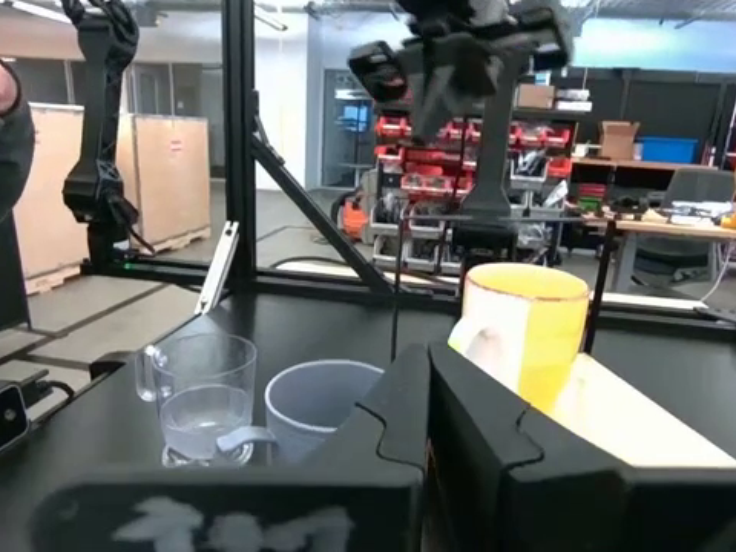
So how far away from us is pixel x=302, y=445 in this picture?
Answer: 274 millimetres
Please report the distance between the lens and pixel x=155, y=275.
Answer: 806 millimetres
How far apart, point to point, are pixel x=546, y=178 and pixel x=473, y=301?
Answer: 2128 millimetres
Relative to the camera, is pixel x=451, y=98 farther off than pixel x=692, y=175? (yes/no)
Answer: No
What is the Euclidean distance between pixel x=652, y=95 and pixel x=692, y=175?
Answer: 1268 millimetres
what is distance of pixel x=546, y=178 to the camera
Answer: 2272 millimetres
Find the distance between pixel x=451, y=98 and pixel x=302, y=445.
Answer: 276 millimetres
